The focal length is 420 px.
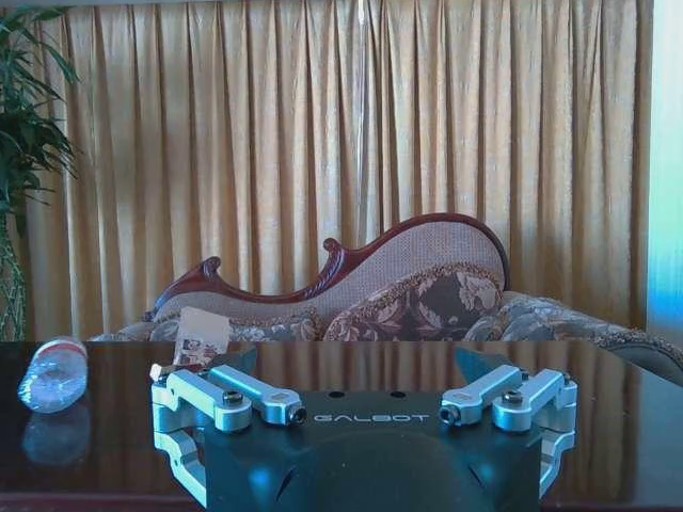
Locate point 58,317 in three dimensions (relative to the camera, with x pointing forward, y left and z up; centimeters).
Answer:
(254.1, 171.1, -36.1)

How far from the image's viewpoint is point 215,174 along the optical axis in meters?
2.457

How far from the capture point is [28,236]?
2.502 metres

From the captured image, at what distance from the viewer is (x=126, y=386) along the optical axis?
0.551 metres

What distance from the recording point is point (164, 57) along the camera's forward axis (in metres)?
2.426

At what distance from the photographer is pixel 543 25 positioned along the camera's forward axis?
93.04 inches

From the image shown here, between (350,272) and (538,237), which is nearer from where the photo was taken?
(350,272)

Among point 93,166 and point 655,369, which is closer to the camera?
point 655,369

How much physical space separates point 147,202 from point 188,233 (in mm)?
305

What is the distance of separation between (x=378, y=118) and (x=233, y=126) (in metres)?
0.848

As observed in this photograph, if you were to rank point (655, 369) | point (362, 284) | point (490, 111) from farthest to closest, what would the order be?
point (490, 111) > point (362, 284) > point (655, 369)

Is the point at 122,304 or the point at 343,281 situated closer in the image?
the point at 343,281

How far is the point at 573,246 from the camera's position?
2.398 metres

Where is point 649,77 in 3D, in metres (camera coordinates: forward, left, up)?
(2.305, -1.739, 1.011)

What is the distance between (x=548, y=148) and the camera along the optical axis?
241.2 centimetres

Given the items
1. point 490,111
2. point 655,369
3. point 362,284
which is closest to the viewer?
point 655,369

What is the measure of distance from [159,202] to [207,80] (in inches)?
30.32

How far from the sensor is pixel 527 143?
7.855 ft

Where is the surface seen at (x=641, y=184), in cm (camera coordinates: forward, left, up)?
(232.8, -171.7, 42.1)

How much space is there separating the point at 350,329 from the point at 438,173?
1.233 meters

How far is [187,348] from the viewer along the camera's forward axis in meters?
0.565

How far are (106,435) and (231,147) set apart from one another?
2.227 m

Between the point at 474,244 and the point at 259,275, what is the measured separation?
126.6 centimetres
